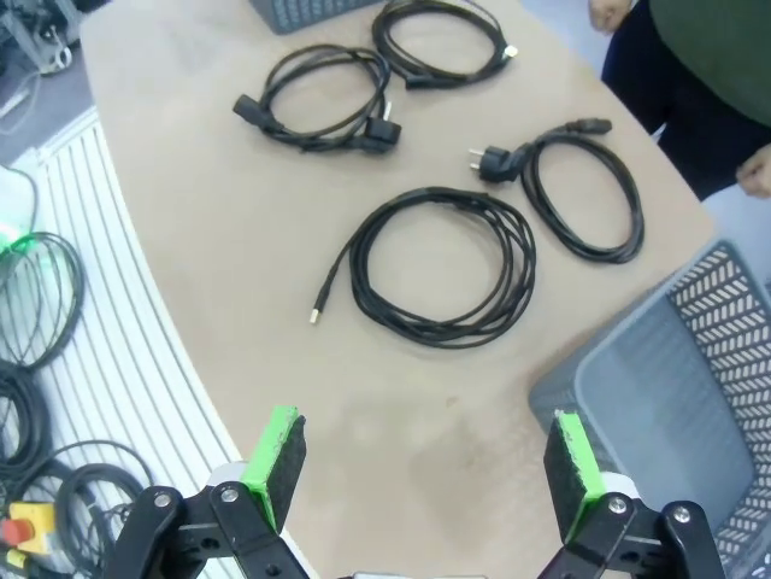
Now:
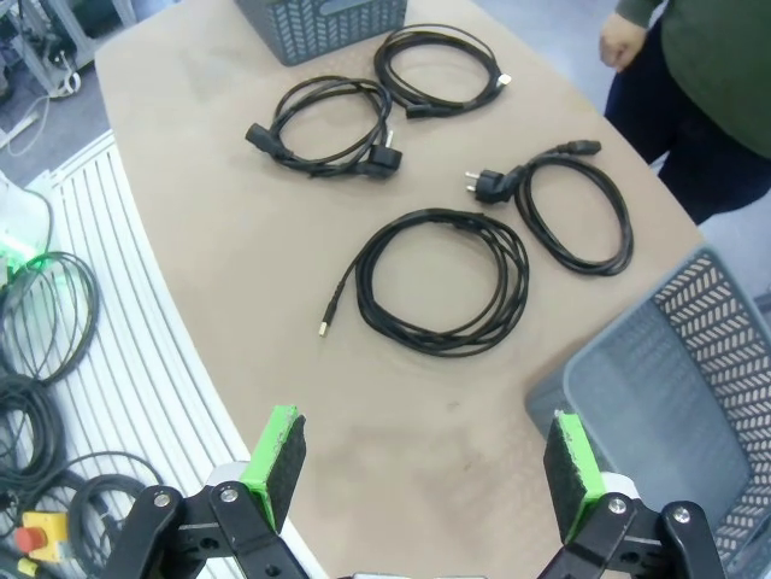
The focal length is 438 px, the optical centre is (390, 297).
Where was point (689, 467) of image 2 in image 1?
[695, 466]
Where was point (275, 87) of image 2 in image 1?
[266, 56]
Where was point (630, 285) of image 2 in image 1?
[640, 274]
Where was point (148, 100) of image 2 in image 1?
[133, 73]
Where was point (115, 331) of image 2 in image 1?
[100, 315]
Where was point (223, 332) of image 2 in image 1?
[208, 319]
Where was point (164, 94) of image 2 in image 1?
[150, 66]
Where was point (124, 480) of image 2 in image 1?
[111, 470]
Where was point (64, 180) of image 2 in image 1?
[49, 158]
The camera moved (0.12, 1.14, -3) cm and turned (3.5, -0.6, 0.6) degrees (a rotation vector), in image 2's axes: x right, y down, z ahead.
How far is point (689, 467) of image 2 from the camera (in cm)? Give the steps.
Same point in image 1: (695, 466)
Lens distortion: too large to triangulate
Estimated depth ≈ 37.5 cm
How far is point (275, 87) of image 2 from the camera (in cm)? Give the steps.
Same point in image 1: (266, 56)
Lens distortion: too large to triangulate
Estimated depth ≈ 53.2 cm
